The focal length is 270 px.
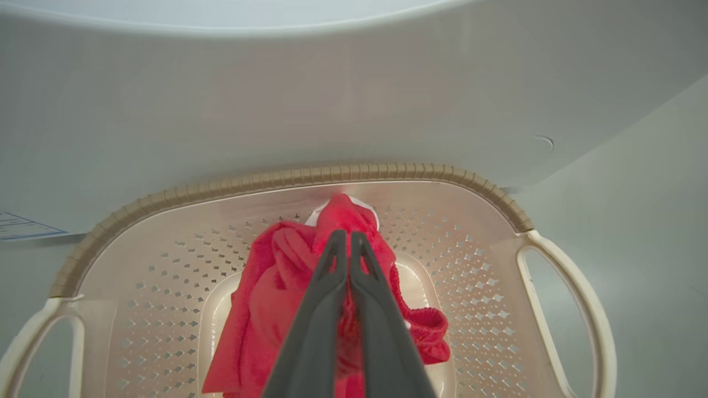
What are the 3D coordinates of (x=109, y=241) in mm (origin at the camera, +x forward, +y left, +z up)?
(158, 148, -17)

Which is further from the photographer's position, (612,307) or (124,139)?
(612,307)

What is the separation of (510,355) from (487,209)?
91 mm

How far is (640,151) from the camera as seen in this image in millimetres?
406

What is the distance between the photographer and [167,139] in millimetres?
154

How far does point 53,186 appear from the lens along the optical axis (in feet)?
0.561

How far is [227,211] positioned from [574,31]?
231 mm

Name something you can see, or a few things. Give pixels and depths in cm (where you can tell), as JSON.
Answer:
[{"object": "basket", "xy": [332, 174], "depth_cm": 17.1}, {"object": "clothes", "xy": [277, 288]}]

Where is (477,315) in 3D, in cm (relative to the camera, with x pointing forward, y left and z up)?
(18.9, -8.7, -7.2)

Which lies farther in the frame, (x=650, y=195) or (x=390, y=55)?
(x=650, y=195)

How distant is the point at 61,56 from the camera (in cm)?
10.0

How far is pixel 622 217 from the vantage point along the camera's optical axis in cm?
35.3

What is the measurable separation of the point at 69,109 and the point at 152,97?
0.131ft

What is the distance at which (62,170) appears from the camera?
160 mm

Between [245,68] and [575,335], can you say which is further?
[575,335]

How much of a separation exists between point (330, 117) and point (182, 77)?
78mm

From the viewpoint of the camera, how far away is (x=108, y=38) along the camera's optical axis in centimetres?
9.8

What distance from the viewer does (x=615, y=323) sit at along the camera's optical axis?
0.296 m
